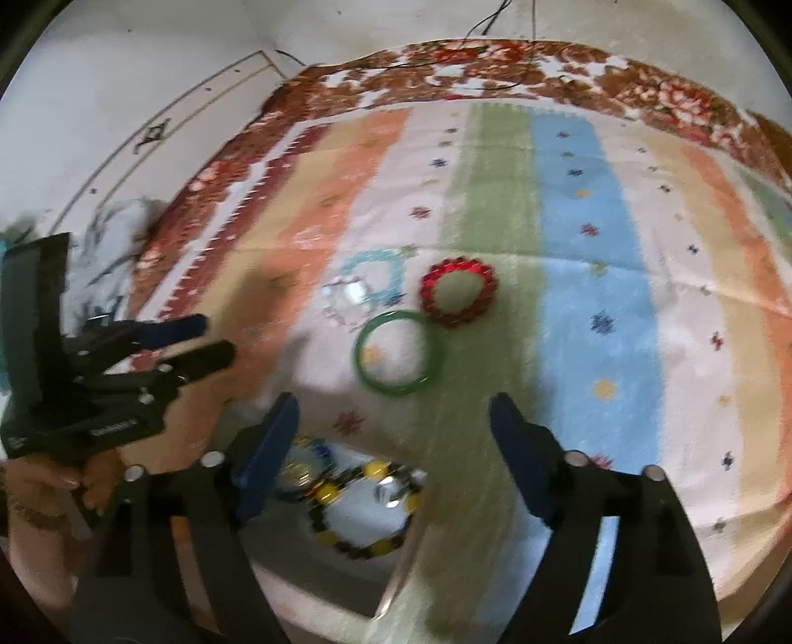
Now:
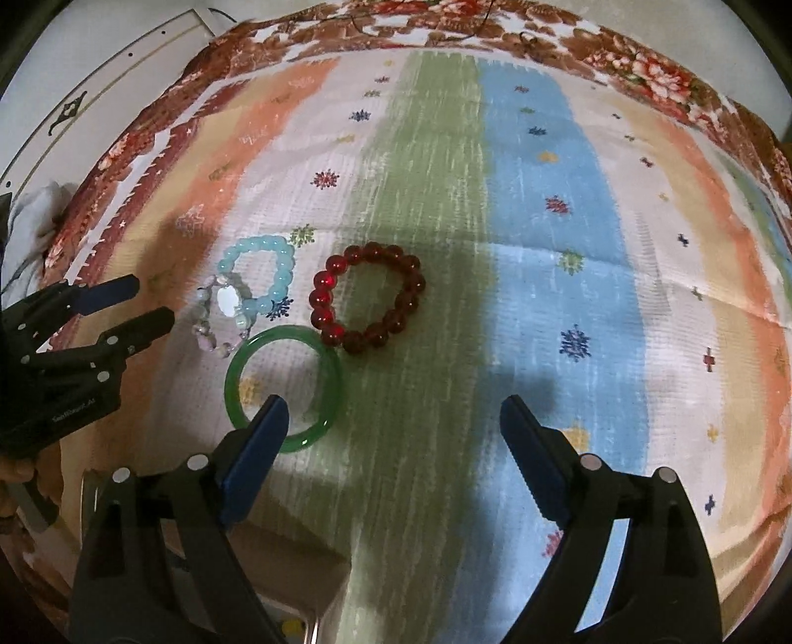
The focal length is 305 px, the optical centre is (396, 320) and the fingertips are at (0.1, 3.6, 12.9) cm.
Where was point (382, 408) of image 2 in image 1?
[470, 364]
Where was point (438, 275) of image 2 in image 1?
[507, 279]
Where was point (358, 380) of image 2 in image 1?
[454, 346]
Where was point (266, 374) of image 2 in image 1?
[386, 343]
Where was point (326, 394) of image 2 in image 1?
[431, 355]
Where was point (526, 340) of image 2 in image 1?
[567, 321]
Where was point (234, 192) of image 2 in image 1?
[347, 218]
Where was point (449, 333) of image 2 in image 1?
[515, 315]
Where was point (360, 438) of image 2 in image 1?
[454, 384]
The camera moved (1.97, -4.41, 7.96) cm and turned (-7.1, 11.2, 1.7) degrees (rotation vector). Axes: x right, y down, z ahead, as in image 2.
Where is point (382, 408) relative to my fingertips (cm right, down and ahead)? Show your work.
Match in image 1: (470, 364)
Lens distortion: small
Without the rotation = (470, 364) rotated by (7.1, -11.2, -1.7) degrees = (409, 324)
Shift in y = 324 − 408 = -84 px
Pixels from centre = 324 − 320 = 4 px
Depth = (focal length × move down − pixels from centre × move ahead) ÷ shift = (305 × (-4.41) − 4 × 7.96) ÷ (-84) = (-1345.05 − 31.84) ÷ (-84) = -1376.89 ÷ (-84) = 16.4 cm
Right of the camera ≈ -0.7 cm
Down from the camera ≈ 4.9 cm
Offset = (right, down, depth) − fingertips = (-0.7, 4.9, 16.4) − (0.1, 3.6, 12.9) = (-0.8, 1.3, 3.5) cm
Would the fingertips close on that exact spot? no
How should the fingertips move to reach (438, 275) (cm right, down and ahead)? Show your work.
Match in image 1: (507, 279)
Lens distortion: too large to triangulate
Depth ≈ 18.7 cm
Right of the camera = (x − centre x) × depth ÷ focal length = (438 − 396) × 18.7 ÷ 305 = 2.6 cm
Down from the camera = (y − centre y) × depth ÷ focal length = (275 − 320) × 18.7 ÷ 305 = -2.8 cm
Offset = (right, down, depth) − fingertips = (2.6, -2.8, 18.7) − (0.1, 3.6, 12.9) = (2.5, -6.4, 5.8) cm
Would the fingertips close on that exact spot? no
